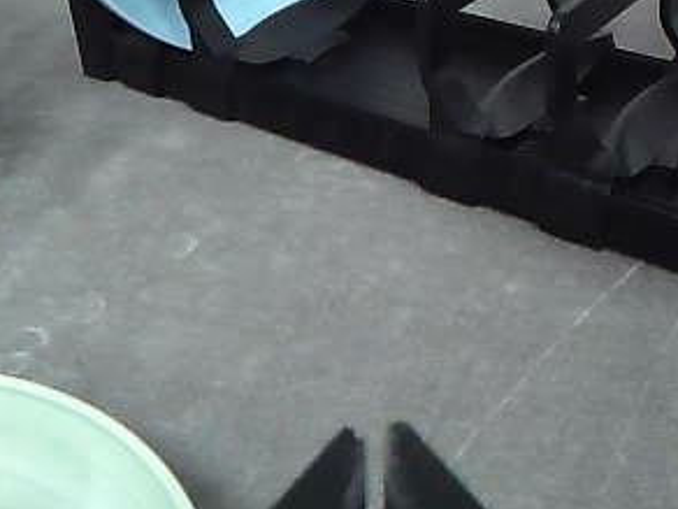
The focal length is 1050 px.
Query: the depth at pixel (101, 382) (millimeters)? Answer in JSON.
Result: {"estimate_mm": 321}
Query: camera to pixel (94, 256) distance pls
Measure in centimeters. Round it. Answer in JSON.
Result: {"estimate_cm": 37}
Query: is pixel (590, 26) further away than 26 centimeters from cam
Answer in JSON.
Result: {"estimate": true}
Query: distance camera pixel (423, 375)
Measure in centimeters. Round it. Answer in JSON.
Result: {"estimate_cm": 31}
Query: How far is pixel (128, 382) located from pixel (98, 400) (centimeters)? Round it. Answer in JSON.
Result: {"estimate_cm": 1}
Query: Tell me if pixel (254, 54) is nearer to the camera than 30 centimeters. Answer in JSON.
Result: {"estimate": false}
